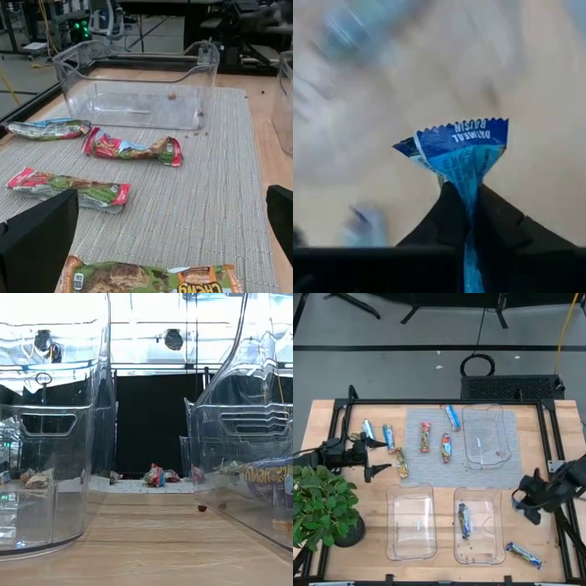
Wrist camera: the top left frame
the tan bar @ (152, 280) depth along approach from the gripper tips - 6 cm
